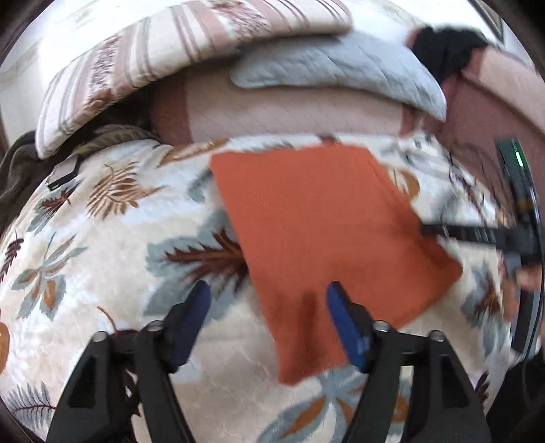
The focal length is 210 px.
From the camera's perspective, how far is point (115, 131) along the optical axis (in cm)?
32.1

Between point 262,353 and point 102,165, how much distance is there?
14.98 inches

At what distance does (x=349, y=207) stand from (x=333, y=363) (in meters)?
0.161

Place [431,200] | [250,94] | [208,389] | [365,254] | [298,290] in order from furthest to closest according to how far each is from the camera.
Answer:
[250,94] → [431,200] → [365,254] → [298,290] → [208,389]

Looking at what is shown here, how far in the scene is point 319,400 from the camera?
0.353 feet

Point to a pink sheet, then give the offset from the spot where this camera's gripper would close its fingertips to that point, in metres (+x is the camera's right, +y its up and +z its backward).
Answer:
(289, 113), offset (0.046, 0.288, -0.281)

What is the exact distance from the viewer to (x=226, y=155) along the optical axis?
26.5cm

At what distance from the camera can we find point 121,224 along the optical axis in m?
0.207

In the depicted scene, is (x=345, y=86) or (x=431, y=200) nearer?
(x=431, y=200)

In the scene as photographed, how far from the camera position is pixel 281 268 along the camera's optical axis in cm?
16.9

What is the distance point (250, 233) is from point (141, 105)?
40.9 cm

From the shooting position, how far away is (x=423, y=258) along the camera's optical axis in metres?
0.188

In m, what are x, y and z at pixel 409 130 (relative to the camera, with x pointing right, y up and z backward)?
(0.432, 0.299, -0.485)

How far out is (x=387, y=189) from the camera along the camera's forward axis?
0.807ft

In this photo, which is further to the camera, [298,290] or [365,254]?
[365,254]

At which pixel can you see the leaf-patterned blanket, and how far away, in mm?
[102, 259], 170 mm

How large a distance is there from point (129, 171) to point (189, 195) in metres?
0.137

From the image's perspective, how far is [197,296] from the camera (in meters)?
0.096

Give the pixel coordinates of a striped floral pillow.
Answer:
(152, 61)

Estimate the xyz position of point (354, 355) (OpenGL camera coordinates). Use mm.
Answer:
(35, -51, -68)

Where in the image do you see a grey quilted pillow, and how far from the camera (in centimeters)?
(340, 68), 30.9 centimeters

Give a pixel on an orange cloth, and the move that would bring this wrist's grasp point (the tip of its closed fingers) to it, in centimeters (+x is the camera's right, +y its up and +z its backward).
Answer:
(316, 235), offset (4.5, 2.8, -6.4)
